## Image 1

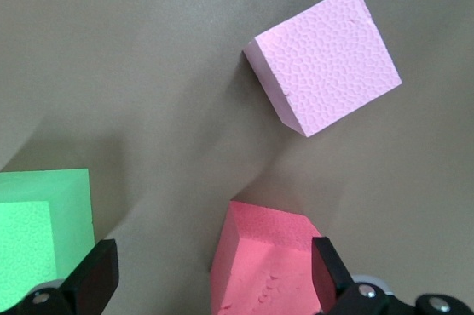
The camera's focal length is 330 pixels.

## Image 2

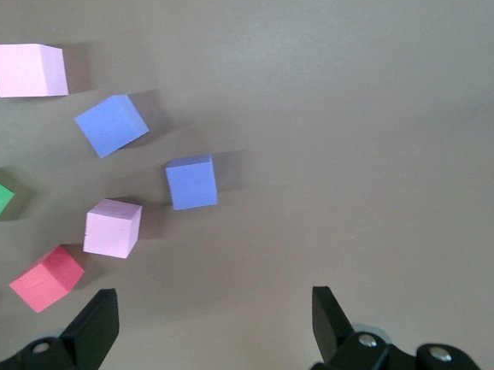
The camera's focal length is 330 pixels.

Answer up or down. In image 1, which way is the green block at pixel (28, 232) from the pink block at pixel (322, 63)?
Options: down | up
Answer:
down
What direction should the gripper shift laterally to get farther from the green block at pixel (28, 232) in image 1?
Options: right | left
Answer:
right
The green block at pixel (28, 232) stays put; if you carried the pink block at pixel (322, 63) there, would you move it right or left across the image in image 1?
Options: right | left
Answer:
left
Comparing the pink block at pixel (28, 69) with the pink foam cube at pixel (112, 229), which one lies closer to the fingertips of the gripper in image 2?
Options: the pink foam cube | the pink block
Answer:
the pink foam cube
